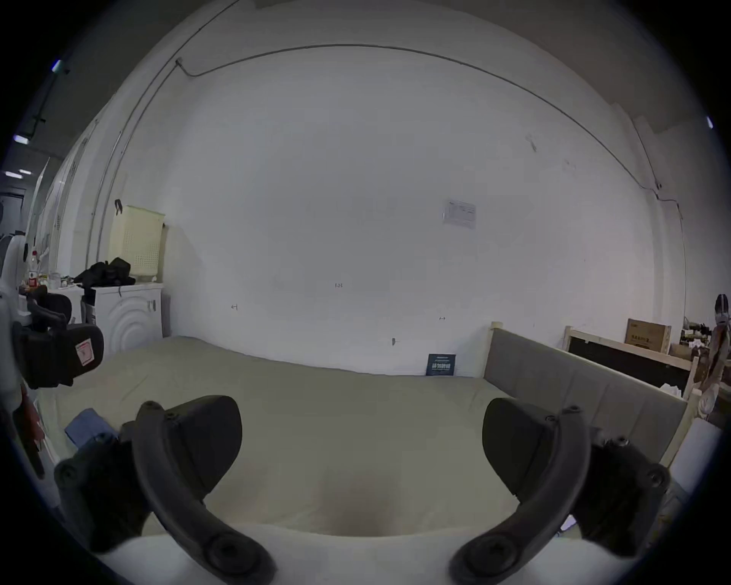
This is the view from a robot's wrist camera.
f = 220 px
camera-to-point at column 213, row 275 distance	1140 mm
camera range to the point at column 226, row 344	1158 mm
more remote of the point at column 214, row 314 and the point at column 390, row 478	the point at column 214, row 314
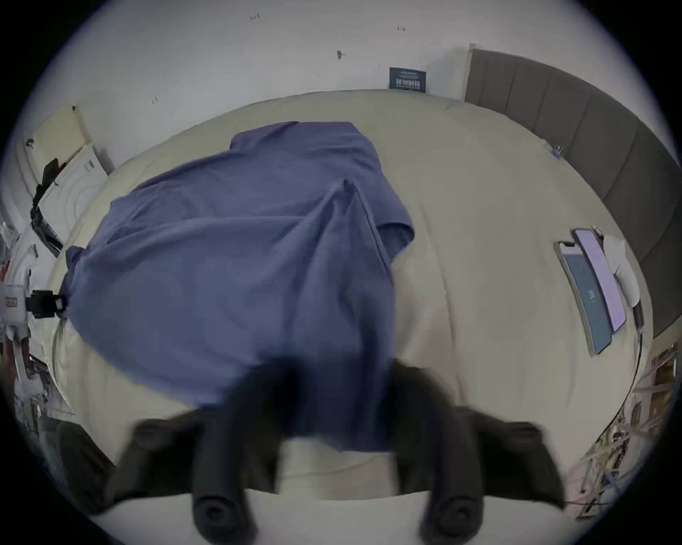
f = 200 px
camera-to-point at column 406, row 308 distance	126 mm
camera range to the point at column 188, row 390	138 mm
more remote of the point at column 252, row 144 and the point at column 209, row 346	the point at column 252, row 144
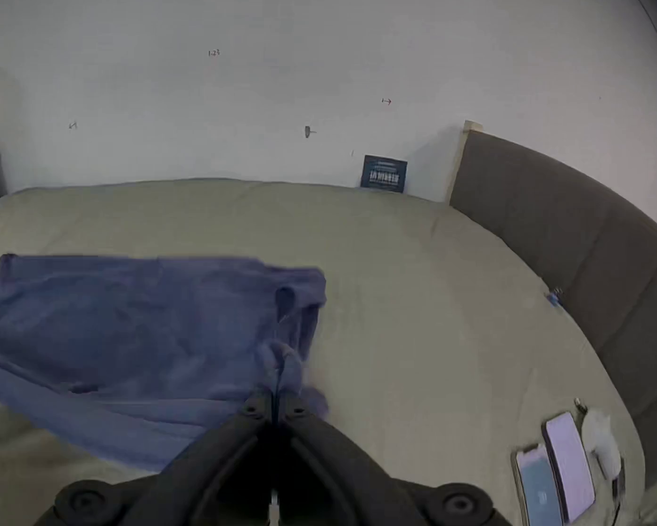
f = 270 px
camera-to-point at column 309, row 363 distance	288 mm
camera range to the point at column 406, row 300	415 mm
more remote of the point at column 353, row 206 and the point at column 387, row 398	the point at column 353, row 206
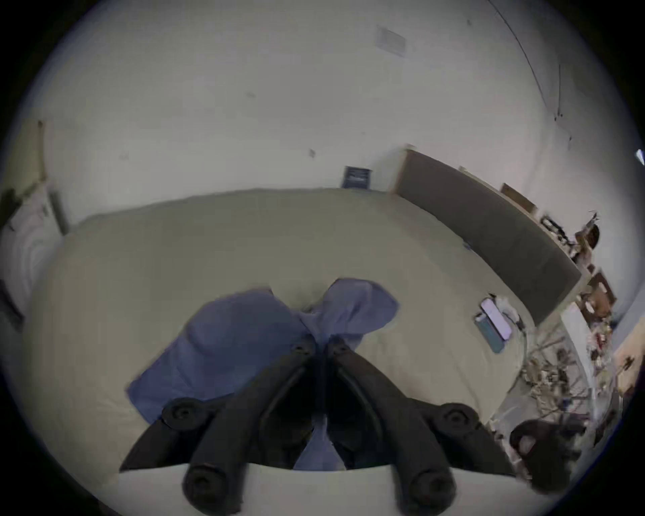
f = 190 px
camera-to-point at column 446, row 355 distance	341 mm
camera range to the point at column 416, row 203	933 mm
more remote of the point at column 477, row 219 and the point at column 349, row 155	the point at column 349, row 155
